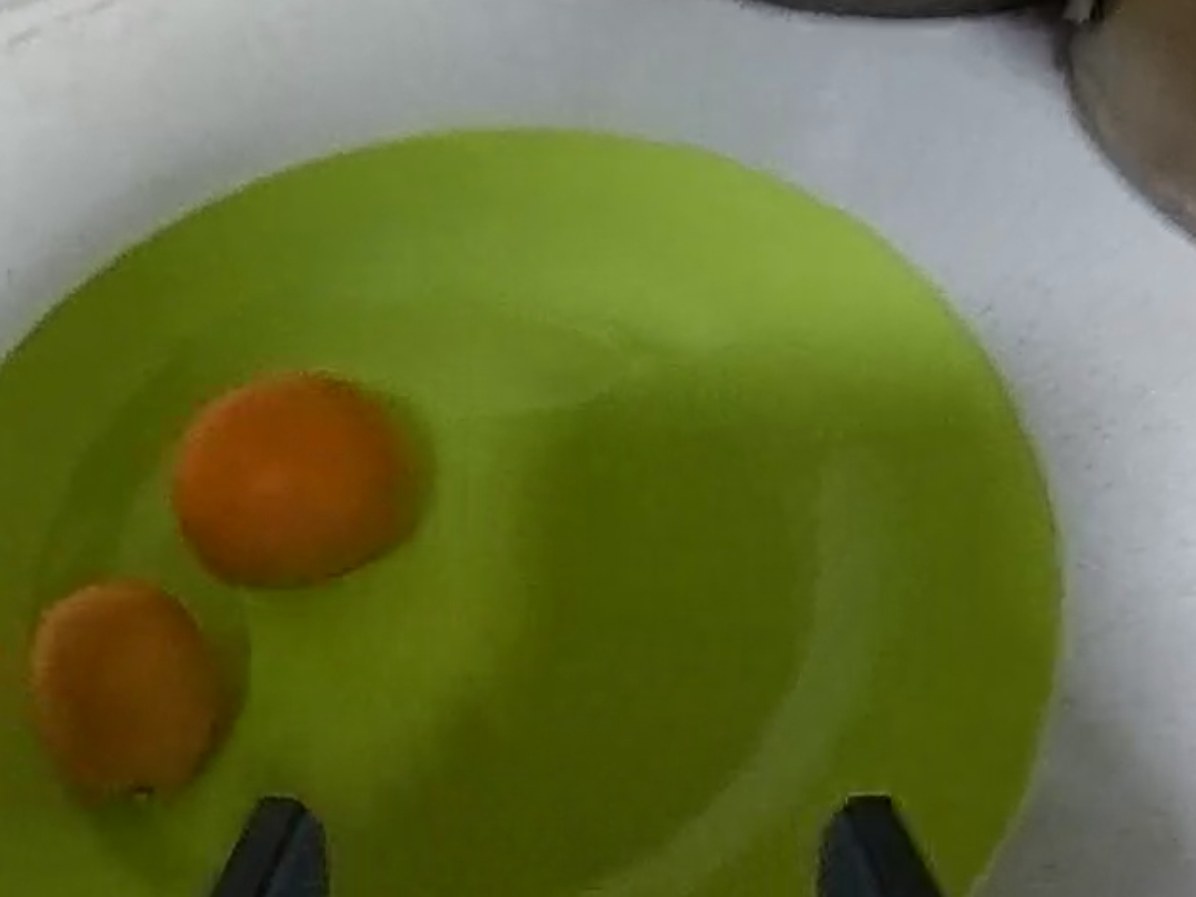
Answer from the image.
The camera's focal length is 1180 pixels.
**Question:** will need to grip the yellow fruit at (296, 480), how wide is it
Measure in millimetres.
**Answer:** 44 millimetres.

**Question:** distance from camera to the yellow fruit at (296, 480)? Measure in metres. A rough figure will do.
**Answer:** 0.20 metres.

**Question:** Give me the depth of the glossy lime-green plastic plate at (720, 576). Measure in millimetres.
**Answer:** 209 millimetres.

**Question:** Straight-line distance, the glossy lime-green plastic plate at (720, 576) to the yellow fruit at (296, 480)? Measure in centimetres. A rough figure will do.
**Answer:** 8 centimetres.

